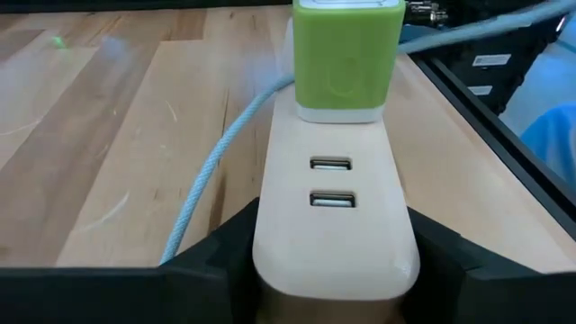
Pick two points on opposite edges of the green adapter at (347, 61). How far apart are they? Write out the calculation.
True size ≈ 3.4 cm
Edges: (294, 61), (393, 61)
Size in pixels = 393 − 294 = 99 px
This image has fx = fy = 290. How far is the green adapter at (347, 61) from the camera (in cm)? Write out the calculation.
Depth = focal length × true size / size in pixels = 290 × 3.4 / 99 = 10.0 cm
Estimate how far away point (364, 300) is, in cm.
6.9
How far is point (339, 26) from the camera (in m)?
0.092
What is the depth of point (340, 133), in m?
0.109
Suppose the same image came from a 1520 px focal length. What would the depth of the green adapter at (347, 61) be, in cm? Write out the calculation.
Depth = focal length × true size / size in pixels = 1520 × 3.4 / 99 = 52.2 cm
